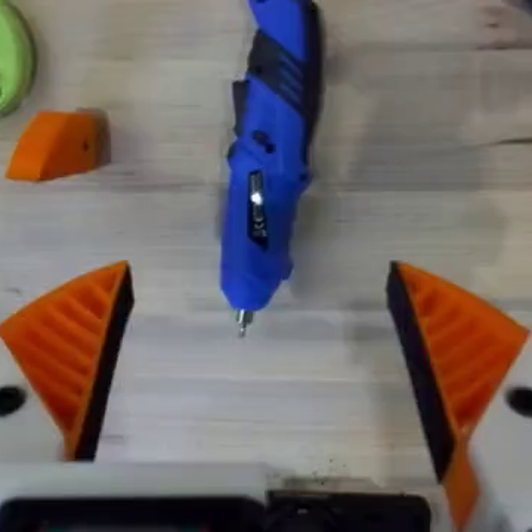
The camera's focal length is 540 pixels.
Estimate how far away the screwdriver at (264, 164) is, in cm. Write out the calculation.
True size ≈ 5.0 cm
Opposite edges: (228, 162), (306, 168)
Size in pixels = √((306 − 228)² + (168 − 162)²) = 78 px
Depth = focal length × true size / size in pixels = 540 × 5.0 / 78 = 34.6 cm
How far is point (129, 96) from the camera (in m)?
0.373
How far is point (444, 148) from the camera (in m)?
0.366
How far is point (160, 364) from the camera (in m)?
0.420
